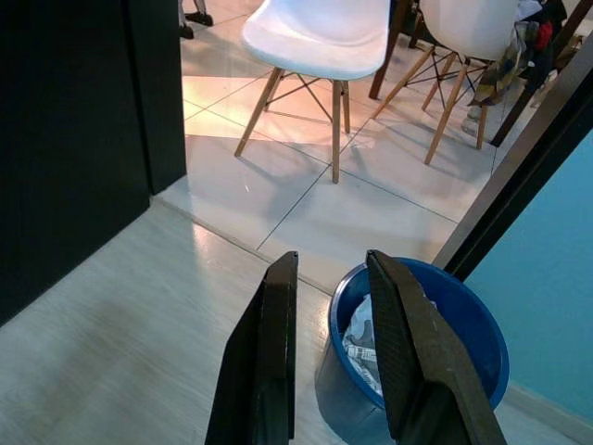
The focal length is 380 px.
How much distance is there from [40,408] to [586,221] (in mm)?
934

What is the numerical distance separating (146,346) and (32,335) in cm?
22.7

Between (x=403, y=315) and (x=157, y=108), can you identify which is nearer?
(x=403, y=315)

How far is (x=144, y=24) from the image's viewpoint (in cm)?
77.8

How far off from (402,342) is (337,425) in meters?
0.686

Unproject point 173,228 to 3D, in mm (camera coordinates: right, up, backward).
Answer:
(-327, -25, -1016)

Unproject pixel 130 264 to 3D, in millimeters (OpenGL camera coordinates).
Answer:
(-401, -111, -916)

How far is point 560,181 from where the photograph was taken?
1.661ft

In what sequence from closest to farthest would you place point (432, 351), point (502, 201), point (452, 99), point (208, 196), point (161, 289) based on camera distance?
point (432, 351)
point (502, 201)
point (161, 289)
point (208, 196)
point (452, 99)

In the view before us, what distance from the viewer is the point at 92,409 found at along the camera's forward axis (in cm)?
68.3

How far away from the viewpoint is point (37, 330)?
77.4 cm

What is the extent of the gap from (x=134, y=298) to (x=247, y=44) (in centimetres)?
70.9

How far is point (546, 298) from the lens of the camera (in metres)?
0.606

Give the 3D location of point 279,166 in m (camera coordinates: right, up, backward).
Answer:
(-0.053, 0.179, -1.279)

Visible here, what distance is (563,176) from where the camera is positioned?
500mm

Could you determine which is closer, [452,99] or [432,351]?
[432,351]

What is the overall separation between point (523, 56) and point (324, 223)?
87.9 centimetres

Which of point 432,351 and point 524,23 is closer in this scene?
point 432,351

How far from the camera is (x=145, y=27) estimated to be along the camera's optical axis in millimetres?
783

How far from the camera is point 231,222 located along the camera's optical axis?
1.066 metres

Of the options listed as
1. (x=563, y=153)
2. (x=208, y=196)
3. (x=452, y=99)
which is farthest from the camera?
(x=452, y=99)

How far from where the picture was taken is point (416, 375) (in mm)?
68
